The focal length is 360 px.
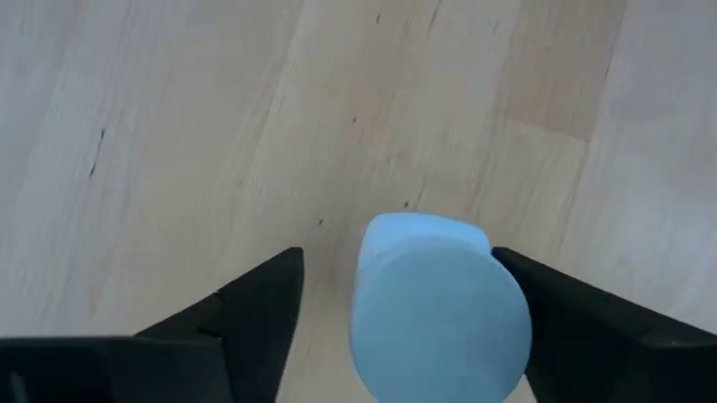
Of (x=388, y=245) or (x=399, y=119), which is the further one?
(x=399, y=119)

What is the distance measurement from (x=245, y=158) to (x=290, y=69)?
0.044m

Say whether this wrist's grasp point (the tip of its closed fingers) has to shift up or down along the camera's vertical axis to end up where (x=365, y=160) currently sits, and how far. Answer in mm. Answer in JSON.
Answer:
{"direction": "up", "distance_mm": 38}

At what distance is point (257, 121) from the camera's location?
15.8 centimetres

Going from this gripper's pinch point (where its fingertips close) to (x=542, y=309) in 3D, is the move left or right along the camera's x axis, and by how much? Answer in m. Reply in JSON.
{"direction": "right", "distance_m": 0.029}

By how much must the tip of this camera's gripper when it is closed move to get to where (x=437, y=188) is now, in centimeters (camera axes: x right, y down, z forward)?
(2.3, -2.6, 5.0)

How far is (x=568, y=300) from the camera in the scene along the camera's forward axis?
6.9 cm

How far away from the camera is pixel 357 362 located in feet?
0.237

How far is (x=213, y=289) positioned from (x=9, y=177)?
101 mm

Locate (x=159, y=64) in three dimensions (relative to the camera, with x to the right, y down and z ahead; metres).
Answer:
(-0.089, -0.062, 0.158)

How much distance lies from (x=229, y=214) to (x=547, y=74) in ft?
0.507

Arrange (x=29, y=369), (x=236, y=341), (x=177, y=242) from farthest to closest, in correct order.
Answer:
(x=177, y=242) → (x=236, y=341) → (x=29, y=369)

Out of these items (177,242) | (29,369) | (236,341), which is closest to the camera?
(29,369)

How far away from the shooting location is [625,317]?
0.208 feet

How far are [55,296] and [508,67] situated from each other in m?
0.222

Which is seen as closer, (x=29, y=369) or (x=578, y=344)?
(x=29, y=369)

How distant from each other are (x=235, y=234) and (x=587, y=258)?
0.510 ft

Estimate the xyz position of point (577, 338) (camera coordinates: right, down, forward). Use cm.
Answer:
(4.0, 2.5, 6.6)

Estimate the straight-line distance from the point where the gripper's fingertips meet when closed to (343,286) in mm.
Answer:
53

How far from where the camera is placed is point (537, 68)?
0.531ft

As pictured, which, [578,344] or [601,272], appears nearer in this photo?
[578,344]

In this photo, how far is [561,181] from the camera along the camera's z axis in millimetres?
161

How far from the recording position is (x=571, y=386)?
0.224ft

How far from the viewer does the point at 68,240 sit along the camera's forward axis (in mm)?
155

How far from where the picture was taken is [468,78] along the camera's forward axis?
0.161 m

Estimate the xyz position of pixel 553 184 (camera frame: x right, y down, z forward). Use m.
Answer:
(0.086, -0.009, 0.161)

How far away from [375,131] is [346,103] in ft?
0.058
